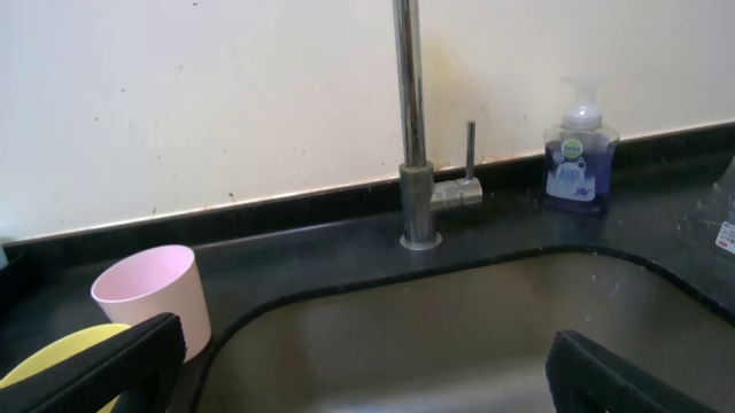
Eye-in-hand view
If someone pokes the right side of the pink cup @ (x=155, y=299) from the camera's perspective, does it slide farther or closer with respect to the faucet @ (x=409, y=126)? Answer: farther
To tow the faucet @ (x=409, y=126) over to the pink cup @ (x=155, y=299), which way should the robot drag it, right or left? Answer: left
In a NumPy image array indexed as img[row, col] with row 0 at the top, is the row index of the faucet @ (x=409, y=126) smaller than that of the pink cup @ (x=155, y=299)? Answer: yes
